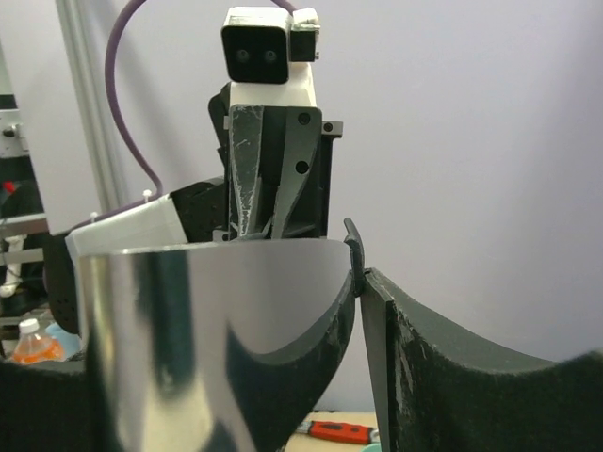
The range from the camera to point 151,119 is 0.75 m.
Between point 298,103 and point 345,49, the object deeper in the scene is point 345,49.
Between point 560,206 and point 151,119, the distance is 0.71 m.
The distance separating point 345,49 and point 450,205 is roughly 0.30 m.
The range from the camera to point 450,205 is 0.67 m.
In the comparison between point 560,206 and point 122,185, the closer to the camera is point 560,206.
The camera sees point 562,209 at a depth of 0.64 m.
